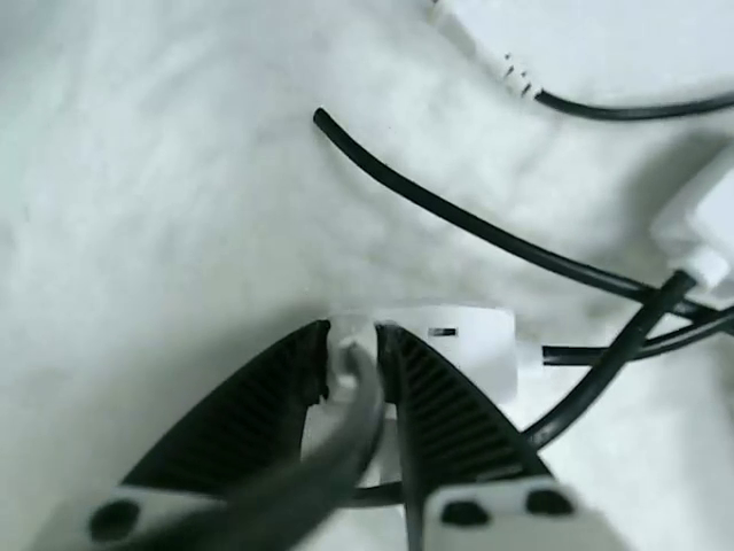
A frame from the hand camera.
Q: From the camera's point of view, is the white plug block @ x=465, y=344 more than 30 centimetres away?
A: No
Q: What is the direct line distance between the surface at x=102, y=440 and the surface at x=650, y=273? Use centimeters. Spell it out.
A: Sixteen centimetres
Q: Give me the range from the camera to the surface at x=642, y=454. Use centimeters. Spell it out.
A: Fourteen centimetres
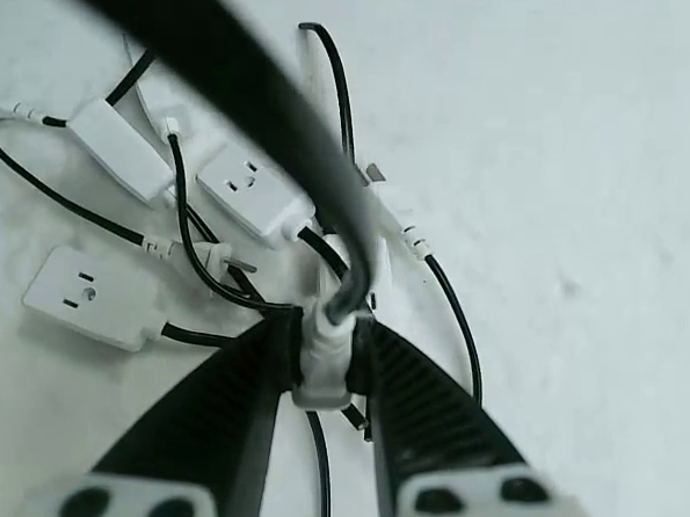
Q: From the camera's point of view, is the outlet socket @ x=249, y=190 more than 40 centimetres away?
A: No
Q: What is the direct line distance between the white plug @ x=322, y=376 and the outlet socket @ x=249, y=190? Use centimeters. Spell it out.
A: Twelve centimetres
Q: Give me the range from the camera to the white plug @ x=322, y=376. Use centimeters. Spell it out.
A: Thirteen centimetres
